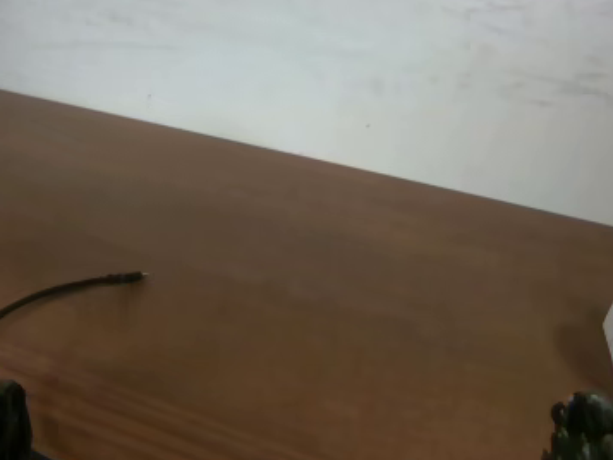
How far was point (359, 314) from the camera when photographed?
0.41 metres

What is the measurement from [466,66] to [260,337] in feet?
1.17

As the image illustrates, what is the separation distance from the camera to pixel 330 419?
32.3cm

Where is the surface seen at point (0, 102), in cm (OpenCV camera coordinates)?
(-38.1, -15.9, 68.1)

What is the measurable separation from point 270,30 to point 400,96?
158 millimetres

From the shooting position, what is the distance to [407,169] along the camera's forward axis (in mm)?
626

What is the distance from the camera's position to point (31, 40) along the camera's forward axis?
0.67 m

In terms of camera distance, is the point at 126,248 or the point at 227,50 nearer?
the point at 126,248

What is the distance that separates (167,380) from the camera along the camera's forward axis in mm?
332

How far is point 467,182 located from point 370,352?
306mm

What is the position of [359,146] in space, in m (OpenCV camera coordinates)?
(0.060, -0.094, 0.628)

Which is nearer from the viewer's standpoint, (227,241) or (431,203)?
(227,241)

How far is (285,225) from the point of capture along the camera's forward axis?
19.95 inches

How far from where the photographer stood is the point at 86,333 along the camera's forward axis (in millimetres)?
356

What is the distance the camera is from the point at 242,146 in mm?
655

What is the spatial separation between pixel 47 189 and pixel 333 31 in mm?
324

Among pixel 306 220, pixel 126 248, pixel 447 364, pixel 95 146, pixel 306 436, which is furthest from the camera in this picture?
pixel 95 146

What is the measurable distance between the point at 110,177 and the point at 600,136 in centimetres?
49.0

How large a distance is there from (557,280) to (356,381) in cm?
23.8

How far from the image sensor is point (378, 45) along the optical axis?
0.57 m

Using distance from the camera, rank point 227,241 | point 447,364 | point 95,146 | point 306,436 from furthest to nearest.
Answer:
point 95,146, point 227,241, point 447,364, point 306,436

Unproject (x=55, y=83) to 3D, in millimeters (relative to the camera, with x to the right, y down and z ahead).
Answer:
(-316, -185, 691)
